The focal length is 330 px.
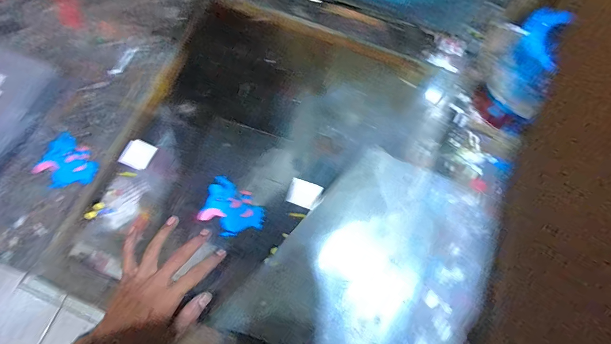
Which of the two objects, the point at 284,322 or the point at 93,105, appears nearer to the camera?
the point at 284,322

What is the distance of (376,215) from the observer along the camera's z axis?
1.522 ft

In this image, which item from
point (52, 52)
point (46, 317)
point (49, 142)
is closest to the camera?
point (49, 142)

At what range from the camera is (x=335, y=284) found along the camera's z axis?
1.511ft

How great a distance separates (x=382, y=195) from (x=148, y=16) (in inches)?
19.91

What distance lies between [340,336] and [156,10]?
615 mm

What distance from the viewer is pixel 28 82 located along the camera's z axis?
52.1 cm

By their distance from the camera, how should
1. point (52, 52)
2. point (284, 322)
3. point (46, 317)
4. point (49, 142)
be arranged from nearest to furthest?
point (284, 322)
point (49, 142)
point (52, 52)
point (46, 317)

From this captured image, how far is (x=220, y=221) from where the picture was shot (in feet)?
1.58

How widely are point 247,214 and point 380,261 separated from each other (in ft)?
0.65

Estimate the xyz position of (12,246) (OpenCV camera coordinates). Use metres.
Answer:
(-0.413, 0.105, 0.459)

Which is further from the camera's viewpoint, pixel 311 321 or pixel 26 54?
pixel 26 54

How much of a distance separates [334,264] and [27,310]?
1.07 metres

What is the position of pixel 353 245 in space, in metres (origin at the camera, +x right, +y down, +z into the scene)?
(0.066, 0.102, 0.466)

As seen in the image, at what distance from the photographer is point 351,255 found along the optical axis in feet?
1.53

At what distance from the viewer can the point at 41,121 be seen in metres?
0.51

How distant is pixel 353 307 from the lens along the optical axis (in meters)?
0.45

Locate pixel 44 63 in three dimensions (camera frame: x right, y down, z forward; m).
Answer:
(-0.435, -0.180, 0.546)

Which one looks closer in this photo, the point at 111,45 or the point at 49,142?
the point at 49,142

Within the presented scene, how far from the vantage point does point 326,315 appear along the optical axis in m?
0.45

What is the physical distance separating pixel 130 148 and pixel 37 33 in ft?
0.96

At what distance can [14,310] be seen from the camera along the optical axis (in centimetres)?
98.3

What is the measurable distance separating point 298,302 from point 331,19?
489mm
